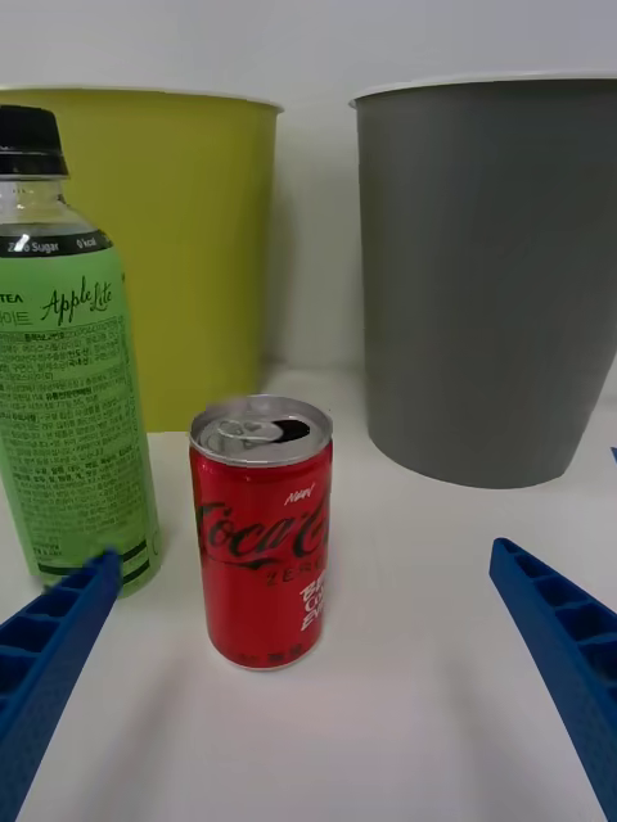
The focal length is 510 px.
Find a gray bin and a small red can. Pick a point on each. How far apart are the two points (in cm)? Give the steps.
Gray bin: pixel (495, 269), depth ~ 27.0 cm
Small red can: pixel (264, 534), depth ~ 17.5 cm
Offset in the image plane ~ 16.7 cm
Depth offset = 27.0 - 17.5 = 9.5 cm
Straight-line distance = sqrt(offset in the image plane**2 + depth offset**2) = sqrt(16.7**2 + 9.5**2) = 19.2 cm
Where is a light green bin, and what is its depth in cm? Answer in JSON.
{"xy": [179, 218], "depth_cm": 32.8}
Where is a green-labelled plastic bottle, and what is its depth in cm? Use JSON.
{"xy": [75, 353], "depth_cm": 18.7}
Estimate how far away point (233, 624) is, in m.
0.198
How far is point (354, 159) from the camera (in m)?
0.434
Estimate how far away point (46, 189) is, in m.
0.181
